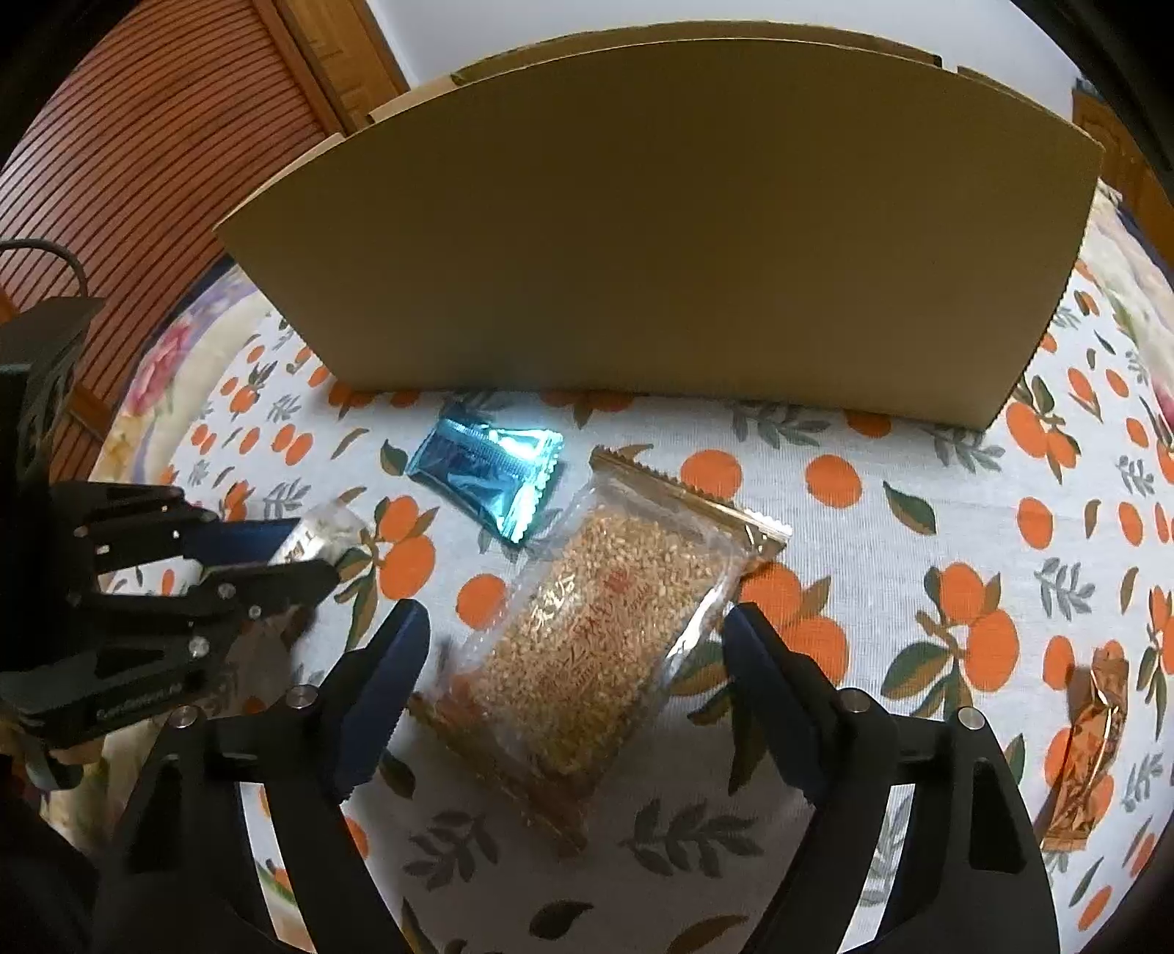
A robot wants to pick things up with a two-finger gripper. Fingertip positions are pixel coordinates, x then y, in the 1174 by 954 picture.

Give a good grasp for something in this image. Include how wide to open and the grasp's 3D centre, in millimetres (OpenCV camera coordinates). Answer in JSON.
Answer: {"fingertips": [[481, 610], [732, 677]], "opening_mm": 79, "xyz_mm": [6, 45, 123]}

